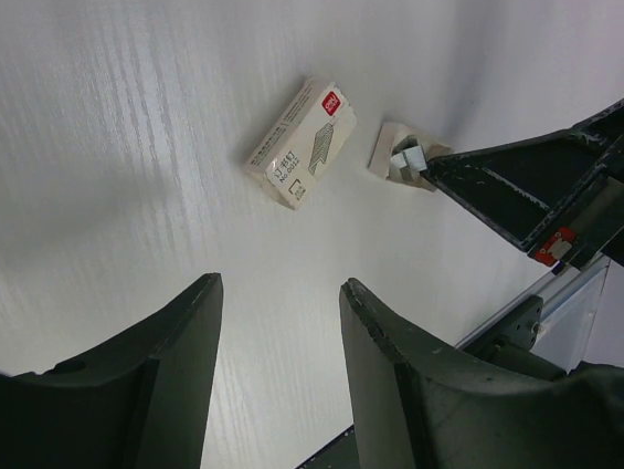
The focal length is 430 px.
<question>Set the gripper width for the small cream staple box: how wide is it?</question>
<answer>About 0.031 m.</answer>
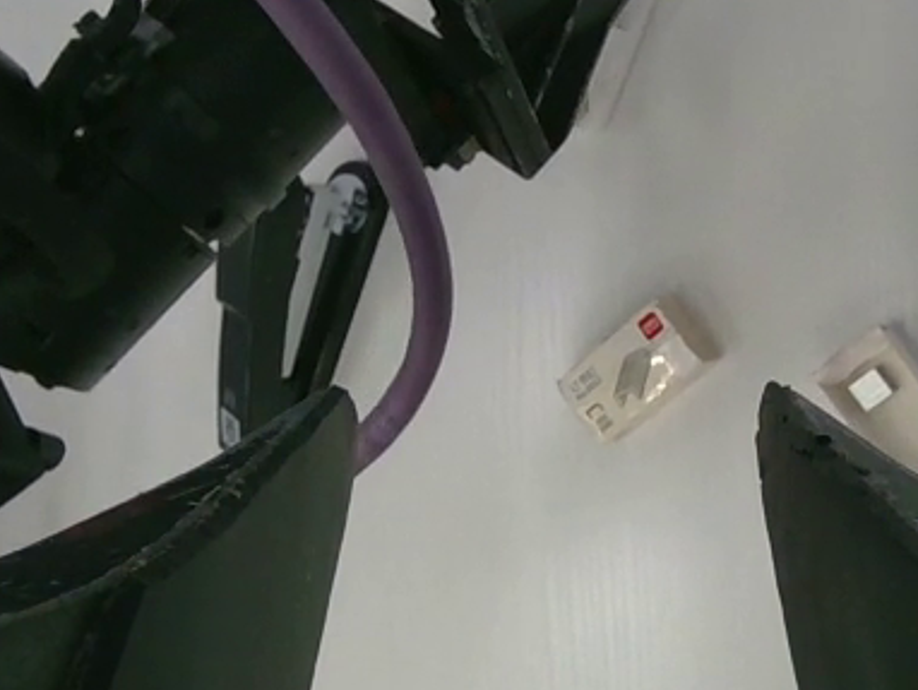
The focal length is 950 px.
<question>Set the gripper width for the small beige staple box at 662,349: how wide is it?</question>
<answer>About 0.033 m.</answer>
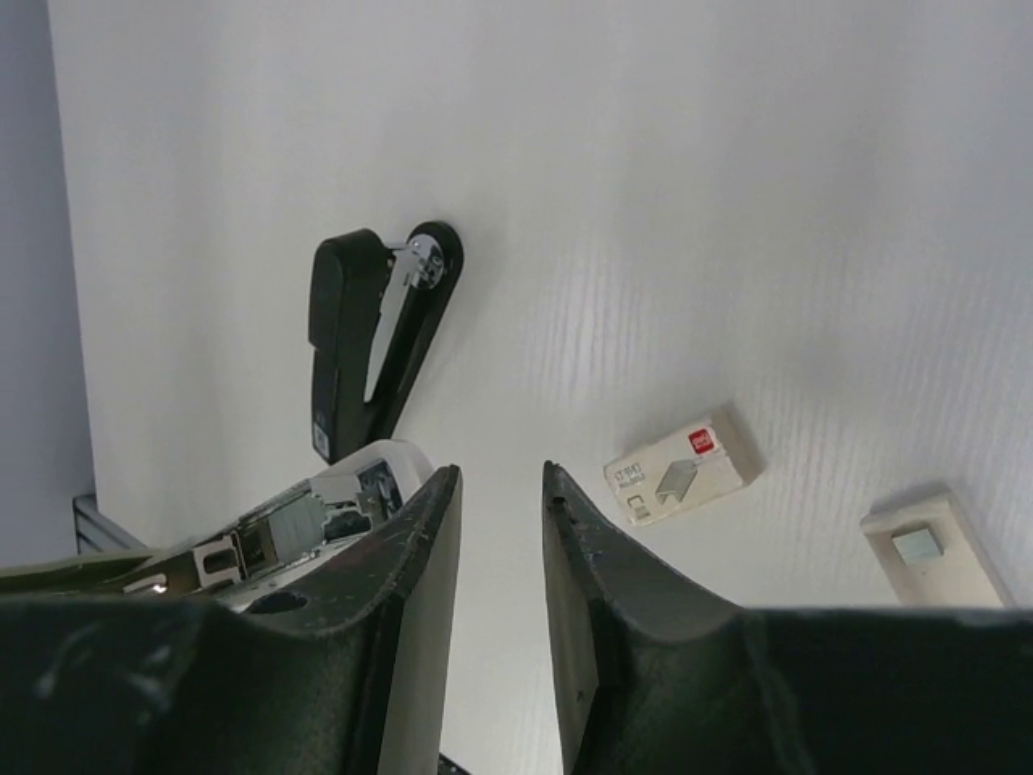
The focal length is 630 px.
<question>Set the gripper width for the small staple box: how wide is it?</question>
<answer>About 0.029 m.</answer>
